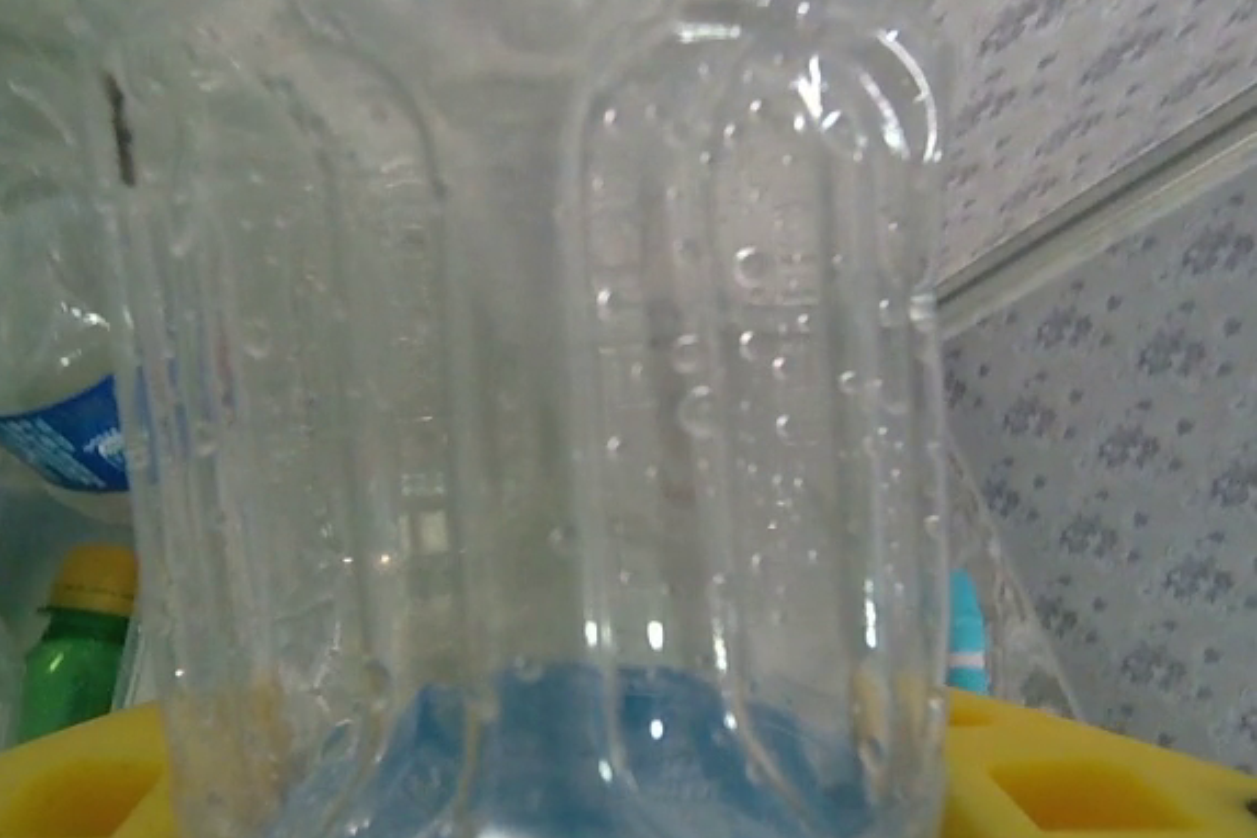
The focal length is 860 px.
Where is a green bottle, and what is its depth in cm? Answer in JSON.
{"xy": [69, 676], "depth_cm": 21.0}
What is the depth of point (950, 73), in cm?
44.6
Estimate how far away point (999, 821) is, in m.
0.06
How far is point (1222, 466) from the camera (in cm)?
67.0
